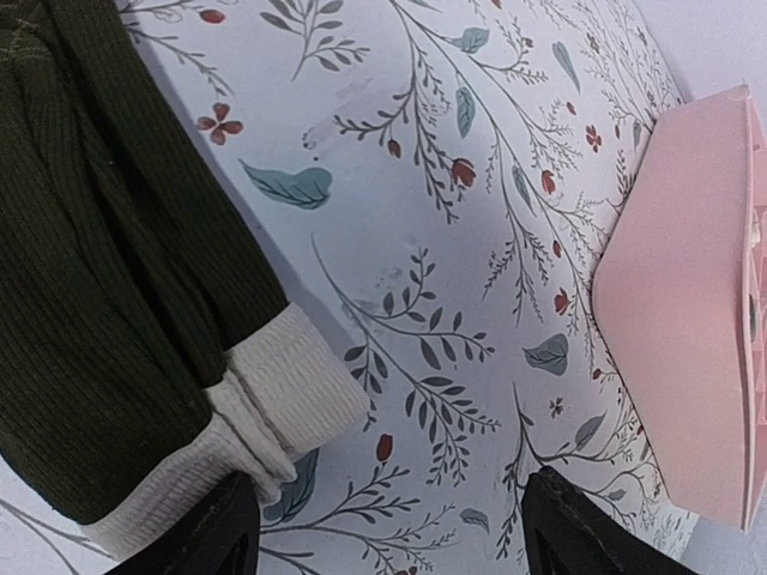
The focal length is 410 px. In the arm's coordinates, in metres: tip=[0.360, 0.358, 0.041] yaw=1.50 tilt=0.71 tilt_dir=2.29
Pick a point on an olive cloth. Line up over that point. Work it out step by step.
Olive cloth: at (163, 370)
Spot straight below the gripper: (340, 456)
Error right in the image ≈ -0.050 m
Error up in the image ≈ 0.033 m
Image right, in the arm's axes = (cos(yaw), sin(yaw)) = (cos(1.50), sin(1.50)) = (0.071, 0.997)
Image up, in the arm's axes = (-sin(yaw), cos(yaw)) = (-0.997, 0.071)
Move = error right × image right + error up × image up = -0.050 × (0.071, 0.997) + 0.033 × (-0.997, 0.071) = (-0.036, -0.048) m
Goal = tip + move = (0.360, 0.358) + (-0.036, -0.048) = (0.324, 0.310) m
Length of the move = √((-0.036)² + (-0.048)²) = 0.060 m
Lined up before the move (within 0.02 m)? 0.060 ≥ 0.02, so no
